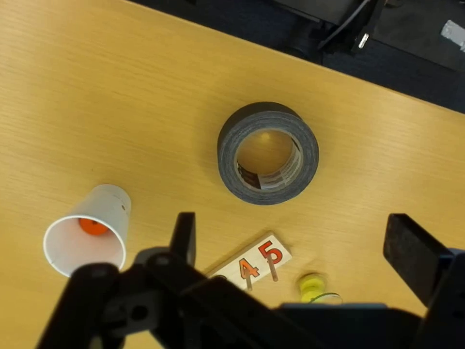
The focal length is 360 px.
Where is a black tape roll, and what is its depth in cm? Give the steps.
Position in the image: (265, 189)
Opposite edges: (265, 101), (271, 204)
Apparent span = √((271 - 265)² + (204 - 101)²) = 103 px
Actual span ≈ 12.6 cm
Depth = focal length × actual span / apparent span = 360 × 12.6 / 103 = 44.0 cm
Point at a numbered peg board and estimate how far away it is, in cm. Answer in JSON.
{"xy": [267, 246], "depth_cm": 51.8}
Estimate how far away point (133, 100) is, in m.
0.435
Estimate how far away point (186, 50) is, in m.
0.414
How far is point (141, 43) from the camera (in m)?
0.409
